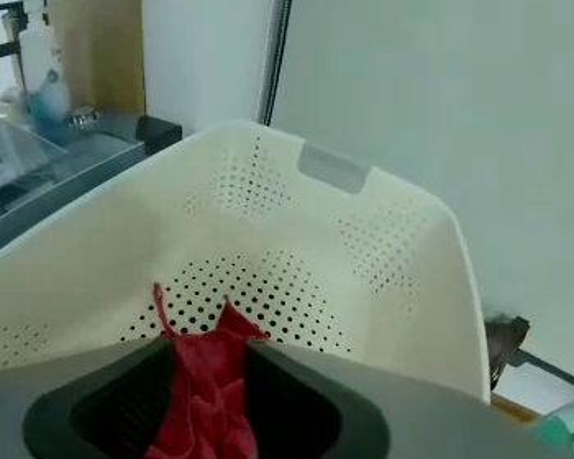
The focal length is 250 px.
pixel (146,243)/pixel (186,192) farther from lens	pixel (186,192)
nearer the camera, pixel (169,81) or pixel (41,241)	pixel (41,241)
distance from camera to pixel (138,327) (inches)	7.7
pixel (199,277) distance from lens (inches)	10.1
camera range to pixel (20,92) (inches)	8.3
